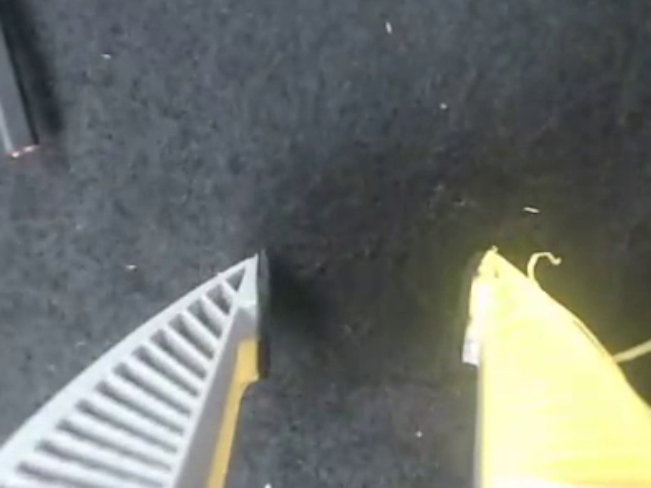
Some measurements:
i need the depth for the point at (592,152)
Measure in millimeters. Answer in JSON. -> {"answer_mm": 119}
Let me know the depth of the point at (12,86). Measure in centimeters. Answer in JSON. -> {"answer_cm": 12.2}
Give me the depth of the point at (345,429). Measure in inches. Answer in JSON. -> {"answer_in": 5.4}
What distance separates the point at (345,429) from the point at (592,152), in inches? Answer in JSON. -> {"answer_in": 2.5}
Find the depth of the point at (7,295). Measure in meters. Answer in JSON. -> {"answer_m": 0.134}
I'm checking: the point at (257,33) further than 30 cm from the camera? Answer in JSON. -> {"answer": false}
